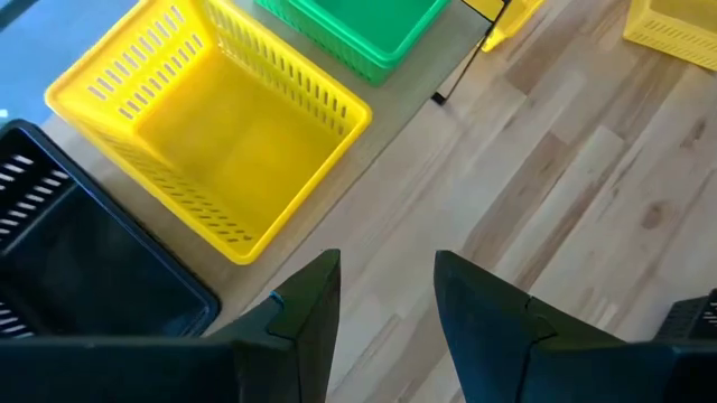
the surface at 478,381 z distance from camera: 7.7 cm
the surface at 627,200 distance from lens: 41.8 cm
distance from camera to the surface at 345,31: 20.7 cm
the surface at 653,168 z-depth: 42.6 cm
